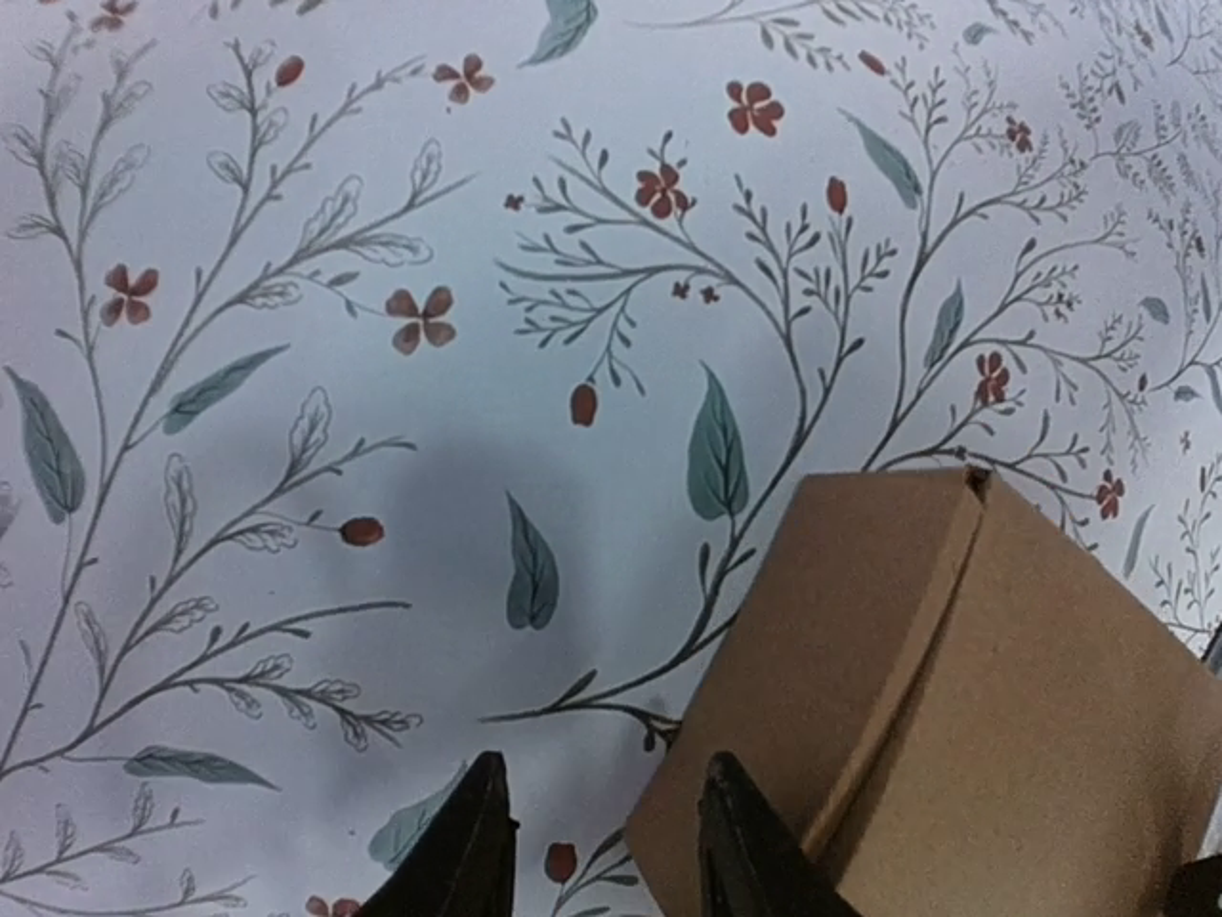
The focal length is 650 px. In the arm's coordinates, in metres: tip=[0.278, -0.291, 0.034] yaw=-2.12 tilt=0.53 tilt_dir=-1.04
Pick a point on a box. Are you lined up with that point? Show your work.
Box: at (978, 734)
Where the gripper would land: (563, 709)
Offset right in the image ~ 0.056 m
Offset up in the image ~ 0.007 m, after correcting for the viewing angle (in raw pixels, the point is below the landing spot)
Image right, in the arm's axes = (cos(yaw), sin(yaw)) = (cos(-2.12), sin(-2.12)) = (-0.522, -0.853)
Image up, in the arm's axes = (-sin(yaw), cos(yaw)) = (0.853, -0.522)
Move = offset right * image right + offset up * image up = 0.056 * (-0.522, -0.853) + 0.007 * (0.853, -0.522) = (-0.023, -0.051) m
Target = tip + move = (0.278, -0.291) + (-0.023, -0.051) = (0.255, -0.342) m
Distance to move = sqrt((-0.023)**2 + (-0.051)**2) = 0.056 m
Lined up (within 0.02 m)? 0.056 >= 0.02, so no
